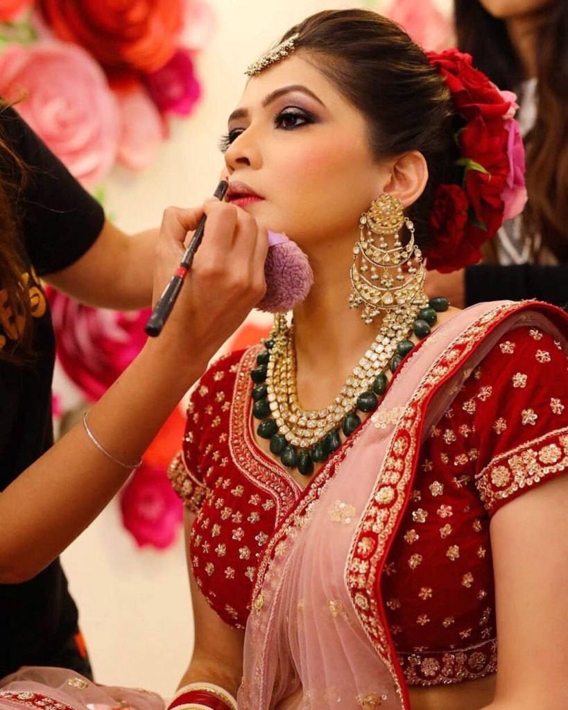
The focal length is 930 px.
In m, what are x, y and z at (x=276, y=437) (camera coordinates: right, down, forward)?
(-0.01, 0.11, 1.29)

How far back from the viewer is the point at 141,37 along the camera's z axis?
226 cm

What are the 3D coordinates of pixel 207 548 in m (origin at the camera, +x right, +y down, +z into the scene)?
(-0.10, 0.26, 1.26)

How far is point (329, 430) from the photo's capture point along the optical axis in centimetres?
123

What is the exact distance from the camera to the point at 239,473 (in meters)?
1.29

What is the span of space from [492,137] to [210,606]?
78cm

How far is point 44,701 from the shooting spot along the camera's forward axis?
1105mm

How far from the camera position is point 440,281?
1639mm

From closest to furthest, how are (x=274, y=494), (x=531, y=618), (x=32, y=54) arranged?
1. (x=531, y=618)
2. (x=274, y=494)
3. (x=32, y=54)

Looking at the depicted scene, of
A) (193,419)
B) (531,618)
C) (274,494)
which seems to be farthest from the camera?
(193,419)

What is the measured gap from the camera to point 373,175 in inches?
49.6

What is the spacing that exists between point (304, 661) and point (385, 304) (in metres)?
0.47

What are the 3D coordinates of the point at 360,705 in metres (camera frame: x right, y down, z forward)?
(0.09, 0.39, 1.04)

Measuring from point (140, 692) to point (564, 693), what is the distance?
60cm

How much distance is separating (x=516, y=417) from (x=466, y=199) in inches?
16.9

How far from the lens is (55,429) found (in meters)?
2.29

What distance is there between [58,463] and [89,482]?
47 millimetres

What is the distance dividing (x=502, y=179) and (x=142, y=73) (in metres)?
1.22

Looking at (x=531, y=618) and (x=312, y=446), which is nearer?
(x=531, y=618)

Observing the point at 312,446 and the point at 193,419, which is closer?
the point at 312,446

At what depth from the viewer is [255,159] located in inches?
48.3

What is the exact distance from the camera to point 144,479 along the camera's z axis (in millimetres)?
2342
